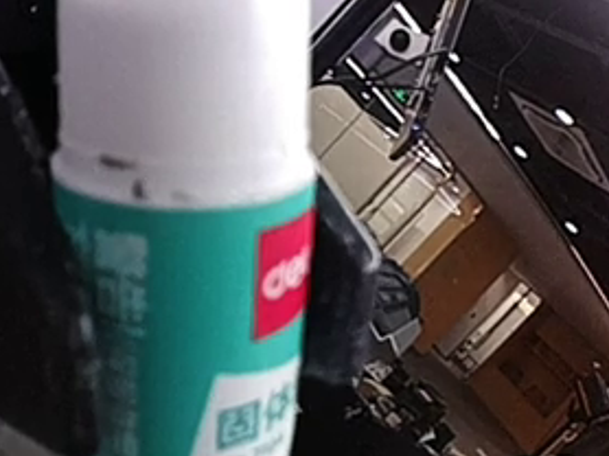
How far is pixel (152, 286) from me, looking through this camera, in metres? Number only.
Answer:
0.062
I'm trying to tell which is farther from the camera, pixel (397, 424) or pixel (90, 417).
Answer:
pixel (397, 424)
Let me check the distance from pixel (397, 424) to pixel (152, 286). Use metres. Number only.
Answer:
3.799
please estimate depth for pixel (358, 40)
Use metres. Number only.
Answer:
0.794
